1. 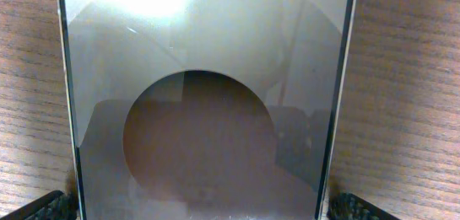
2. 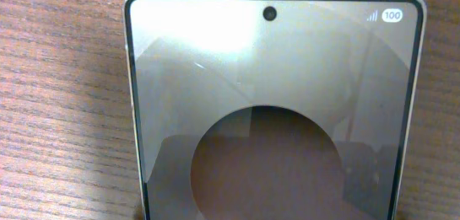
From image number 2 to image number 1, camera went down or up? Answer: Down.
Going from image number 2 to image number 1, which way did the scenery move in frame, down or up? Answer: Up.
